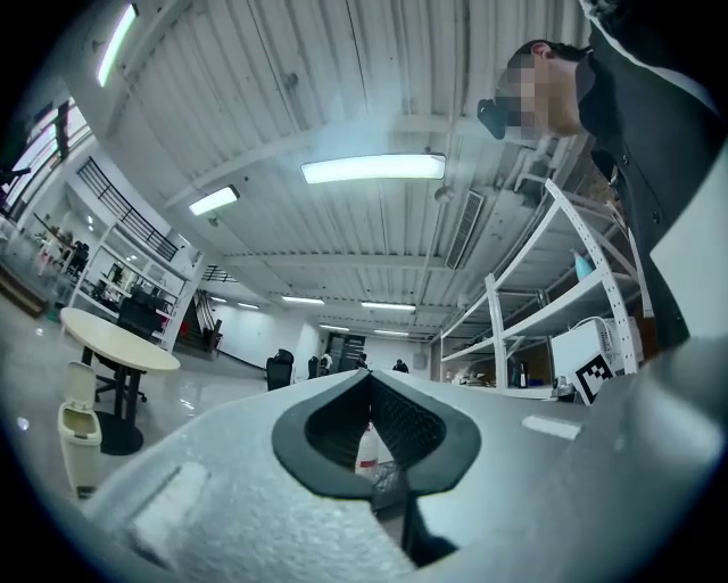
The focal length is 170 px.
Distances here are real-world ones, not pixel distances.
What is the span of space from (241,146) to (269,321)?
192.20 inches

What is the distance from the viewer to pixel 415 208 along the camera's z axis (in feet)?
6.300

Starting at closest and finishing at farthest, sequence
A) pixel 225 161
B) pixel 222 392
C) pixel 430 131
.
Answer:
pixel 430 131 → pixel 225 161 → pixel 222 392

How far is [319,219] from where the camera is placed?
7.590 ft

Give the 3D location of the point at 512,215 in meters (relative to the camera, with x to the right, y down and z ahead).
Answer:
(1.479, -0.718, 1.357)

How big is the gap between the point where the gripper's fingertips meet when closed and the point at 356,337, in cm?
605.4

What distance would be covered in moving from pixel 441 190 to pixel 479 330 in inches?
88.19

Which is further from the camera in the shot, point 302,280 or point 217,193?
point 302,280

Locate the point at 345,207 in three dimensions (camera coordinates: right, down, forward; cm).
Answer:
(-26.9, -100.8, 207.3)

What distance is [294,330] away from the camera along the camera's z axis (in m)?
4.989

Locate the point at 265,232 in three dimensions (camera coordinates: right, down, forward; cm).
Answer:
(-178.0, -95.1, 271.3)

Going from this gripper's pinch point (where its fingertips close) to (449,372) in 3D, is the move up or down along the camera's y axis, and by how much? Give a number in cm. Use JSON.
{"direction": "down", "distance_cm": 145.1}

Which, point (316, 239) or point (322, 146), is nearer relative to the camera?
point (322, 146)

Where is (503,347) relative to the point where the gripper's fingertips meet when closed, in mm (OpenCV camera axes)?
(1037, 415, 956)

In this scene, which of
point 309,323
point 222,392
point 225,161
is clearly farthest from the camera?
point 309,323

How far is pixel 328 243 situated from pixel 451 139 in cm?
220.1

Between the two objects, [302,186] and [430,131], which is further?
[302,186]

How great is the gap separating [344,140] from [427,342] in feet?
19.150

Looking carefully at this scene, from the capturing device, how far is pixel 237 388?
9.831 feet

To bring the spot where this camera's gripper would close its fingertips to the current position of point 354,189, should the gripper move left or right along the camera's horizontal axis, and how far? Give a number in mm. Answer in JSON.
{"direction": "left", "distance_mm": 146}

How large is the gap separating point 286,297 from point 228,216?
240.6 centimetres

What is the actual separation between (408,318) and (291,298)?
3461 millimetres

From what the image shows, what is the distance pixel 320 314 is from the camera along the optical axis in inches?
220.11

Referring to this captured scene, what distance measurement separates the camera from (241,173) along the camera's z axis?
1.679 m

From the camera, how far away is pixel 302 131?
123.9 cm

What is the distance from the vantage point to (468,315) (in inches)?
74.72

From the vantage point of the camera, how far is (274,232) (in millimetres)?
2684
